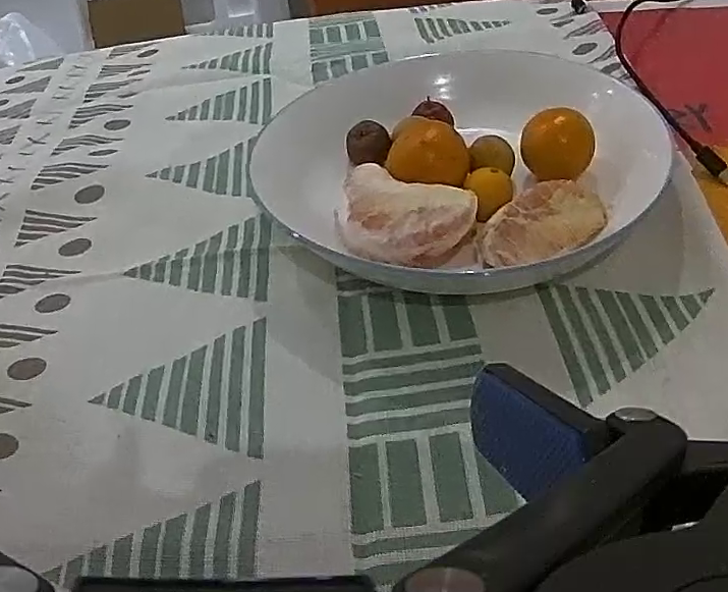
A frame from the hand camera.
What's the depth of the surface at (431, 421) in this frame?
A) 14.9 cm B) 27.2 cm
B
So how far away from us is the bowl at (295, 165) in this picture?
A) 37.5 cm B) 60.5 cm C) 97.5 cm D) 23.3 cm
A
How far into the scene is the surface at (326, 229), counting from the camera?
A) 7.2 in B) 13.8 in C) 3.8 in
B
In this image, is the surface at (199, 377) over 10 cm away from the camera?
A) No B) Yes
B
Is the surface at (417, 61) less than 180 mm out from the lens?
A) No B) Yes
A
